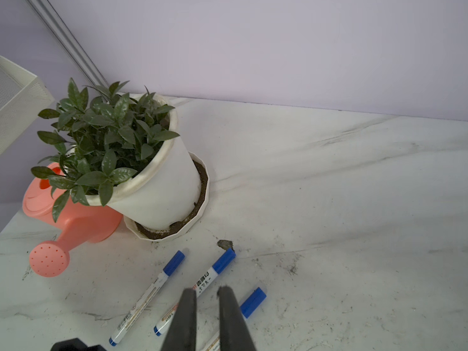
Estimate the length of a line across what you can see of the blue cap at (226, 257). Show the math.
True span ≈ 3.5 cm
Edge pixels: (215, 270), (233, 250)
Apparent span = √((233 − 215)² + (270 − 250)²) = 27 px
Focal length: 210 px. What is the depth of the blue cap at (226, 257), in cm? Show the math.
Depth = focal length × true span ÷ apparent span = 210 × 3.5 ÷ 27 = 27.2 cm
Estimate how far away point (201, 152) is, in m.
0.412
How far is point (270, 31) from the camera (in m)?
0.319
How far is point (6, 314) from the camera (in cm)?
37.5
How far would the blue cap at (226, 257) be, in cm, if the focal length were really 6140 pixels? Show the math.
Depth = focal length × true span ÷ apparent span = 6140 × 3.5 ÷ 27 = 795.9 cm
